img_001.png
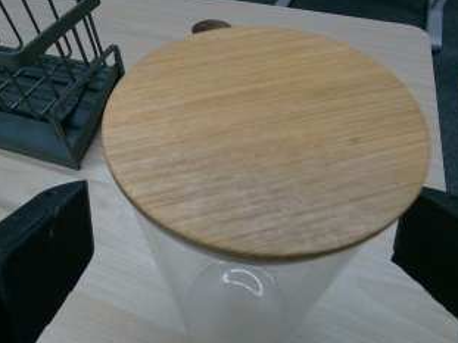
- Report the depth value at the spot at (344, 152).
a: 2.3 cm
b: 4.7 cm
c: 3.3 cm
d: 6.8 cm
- d: 6.8 cm
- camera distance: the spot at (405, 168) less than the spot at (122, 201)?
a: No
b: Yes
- b: Yes
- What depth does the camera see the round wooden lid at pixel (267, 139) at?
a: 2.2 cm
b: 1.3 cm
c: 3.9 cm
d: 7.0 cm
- d: 7.0 cm
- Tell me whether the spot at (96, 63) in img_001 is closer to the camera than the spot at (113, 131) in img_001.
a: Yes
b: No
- b: No
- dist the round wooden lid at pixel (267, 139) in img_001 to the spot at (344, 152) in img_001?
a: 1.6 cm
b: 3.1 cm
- a: 1.6 cm
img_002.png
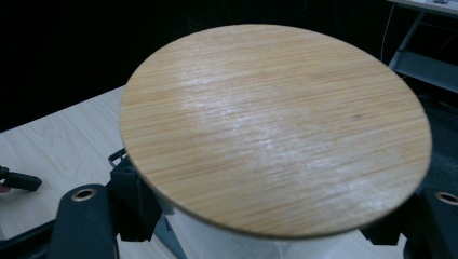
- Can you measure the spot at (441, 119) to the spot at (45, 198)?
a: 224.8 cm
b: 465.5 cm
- a: 224.8 cm
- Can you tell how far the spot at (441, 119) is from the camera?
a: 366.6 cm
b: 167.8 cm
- b: 167.8 cm
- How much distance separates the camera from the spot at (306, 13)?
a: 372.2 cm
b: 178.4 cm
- b: 178.4 cm
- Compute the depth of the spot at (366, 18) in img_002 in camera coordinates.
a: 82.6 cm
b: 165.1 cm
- b: 165.1 cm
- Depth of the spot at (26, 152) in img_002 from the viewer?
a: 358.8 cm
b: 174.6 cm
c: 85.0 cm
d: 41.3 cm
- d: 41.3 cm
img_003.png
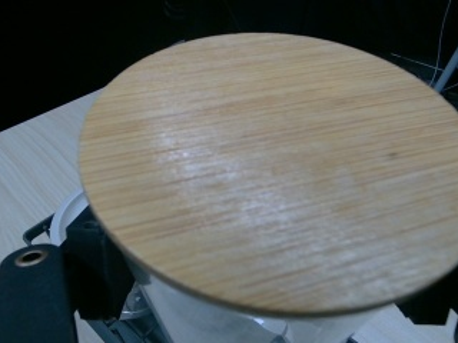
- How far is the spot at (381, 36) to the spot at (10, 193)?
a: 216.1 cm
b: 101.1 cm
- a: 216.1 cm
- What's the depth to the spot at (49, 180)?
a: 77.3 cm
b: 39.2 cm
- b: 39.2 cm
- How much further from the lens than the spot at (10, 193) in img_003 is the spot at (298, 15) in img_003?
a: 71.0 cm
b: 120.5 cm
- b: 120.5 cm
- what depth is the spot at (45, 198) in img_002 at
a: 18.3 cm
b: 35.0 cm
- b: 35.0 cm
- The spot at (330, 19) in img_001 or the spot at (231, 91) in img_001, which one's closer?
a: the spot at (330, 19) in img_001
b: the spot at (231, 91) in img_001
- b: the spot at (231, 91) in img_001
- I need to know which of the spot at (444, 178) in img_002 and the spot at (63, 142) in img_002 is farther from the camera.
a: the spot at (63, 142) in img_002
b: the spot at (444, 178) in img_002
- b: the spot at (444, 178) in img_002
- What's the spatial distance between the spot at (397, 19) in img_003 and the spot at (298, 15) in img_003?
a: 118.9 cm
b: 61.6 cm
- b: 61.6 cm
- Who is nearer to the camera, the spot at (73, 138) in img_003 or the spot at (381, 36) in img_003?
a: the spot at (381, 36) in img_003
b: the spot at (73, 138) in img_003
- b: the spot at (73, 138) in img_003
